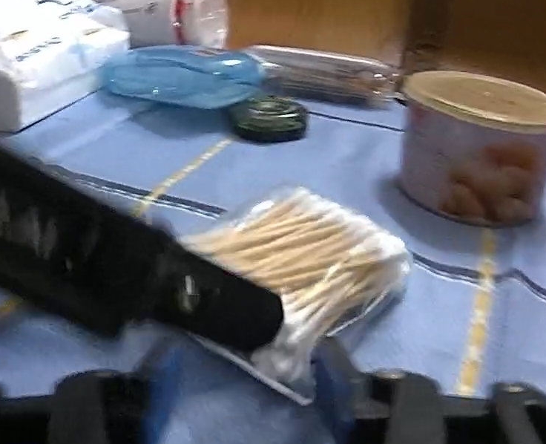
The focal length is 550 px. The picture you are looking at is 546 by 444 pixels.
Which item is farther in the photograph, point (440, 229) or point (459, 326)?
point (440, 229)

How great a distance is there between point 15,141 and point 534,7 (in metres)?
0.478

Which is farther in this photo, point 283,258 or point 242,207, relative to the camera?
point 242,207

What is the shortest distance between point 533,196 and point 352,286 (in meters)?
0.129

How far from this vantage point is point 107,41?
407mm

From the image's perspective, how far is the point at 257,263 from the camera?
0.175 m

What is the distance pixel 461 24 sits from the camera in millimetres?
507

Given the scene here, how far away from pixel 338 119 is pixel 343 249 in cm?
21.7

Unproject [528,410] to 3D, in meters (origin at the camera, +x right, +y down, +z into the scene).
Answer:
(0.043, 0.031, 0.081)

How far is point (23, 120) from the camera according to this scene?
0.324 meters

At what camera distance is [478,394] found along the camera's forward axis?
0.158m

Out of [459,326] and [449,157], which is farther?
[449,157]

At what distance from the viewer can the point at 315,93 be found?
0.421 meters

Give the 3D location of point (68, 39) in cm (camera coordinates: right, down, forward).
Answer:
(-14.6, -13.1, 36.2)

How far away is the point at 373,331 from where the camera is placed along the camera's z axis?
184 millimetres

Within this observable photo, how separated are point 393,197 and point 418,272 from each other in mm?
64

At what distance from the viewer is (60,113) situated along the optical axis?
357 mm

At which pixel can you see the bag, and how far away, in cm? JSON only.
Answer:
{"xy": [319, 247], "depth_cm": 18.0}
